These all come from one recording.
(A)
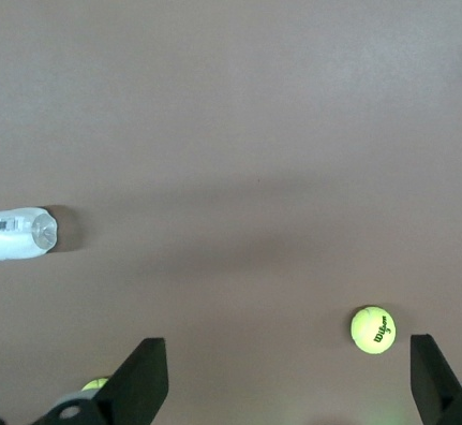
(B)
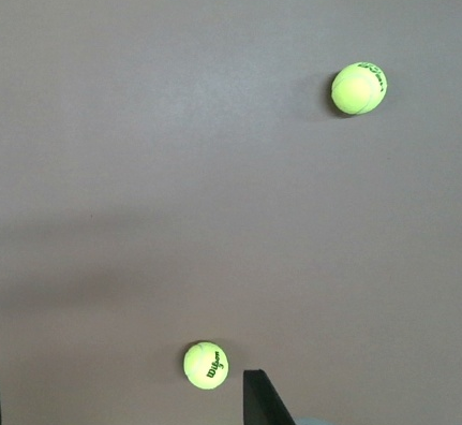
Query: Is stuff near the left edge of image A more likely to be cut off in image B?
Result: yes
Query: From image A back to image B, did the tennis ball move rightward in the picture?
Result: no
